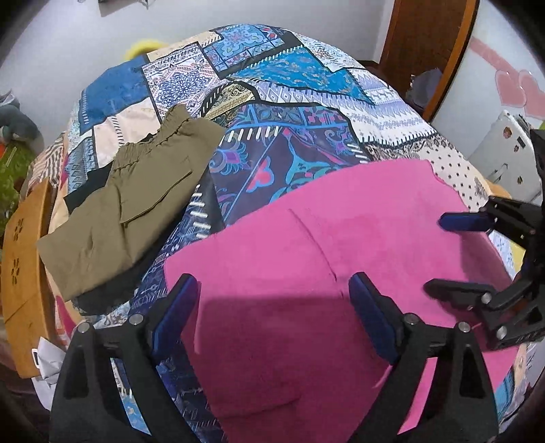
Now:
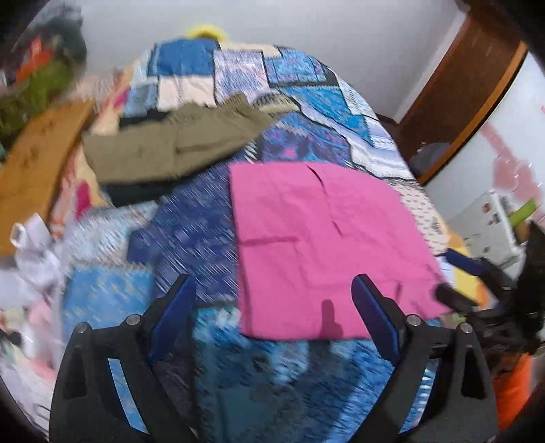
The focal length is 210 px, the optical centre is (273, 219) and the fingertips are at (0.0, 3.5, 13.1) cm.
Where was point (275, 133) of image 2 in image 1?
[225, 153]
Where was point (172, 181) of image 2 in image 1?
[132, 269]
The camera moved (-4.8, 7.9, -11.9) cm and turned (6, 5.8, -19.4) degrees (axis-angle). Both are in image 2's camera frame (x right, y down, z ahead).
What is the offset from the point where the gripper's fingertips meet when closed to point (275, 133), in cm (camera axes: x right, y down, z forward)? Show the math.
In image 1: (225, 153)
Lens distortion: small
With the camera's turn undone = (225, 153) rotated by (-6, -5.8, 19.4) degrees = (225, 159)
Parallax in x = 225 - 275 = -50 px
Pixels from centre = 225 - 273 = -48 px
Depth = (focal length × move right - pixels from centre × move ahead) / parallax = (210 × (-4.8) - (-48) × (-11.9)) / (-50) = (-1008 - 571.2) / (-50) = -1579.2 / (-50) = 31.6 cm
Right of the camera ≈ 0.3 cm
Down from the camera ≈ -13.8 cm
Offset = (right, down, depth) - fingertips = (0.3, -13.8, 31.6) - (0.0, 3.5, 13.1) = (0.3, -17.3, 18.5) cm
Between the fingers? no
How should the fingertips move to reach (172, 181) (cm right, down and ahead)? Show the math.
In image 1: (132, 269)
Lens distortion: too large to triangulate
Estimated depth ≈ 30.3 cm
Right of the camera ≈ -16.0 cm
Down from the camera ≈ -6.0 cm
Offset = (right, down, depth) - fingertips = (-16.0, -6.0, 30.3) - (0.0, 3.5, 13.1) = (-16.0, -9.5, 17.2) cm
Between the fingers? no
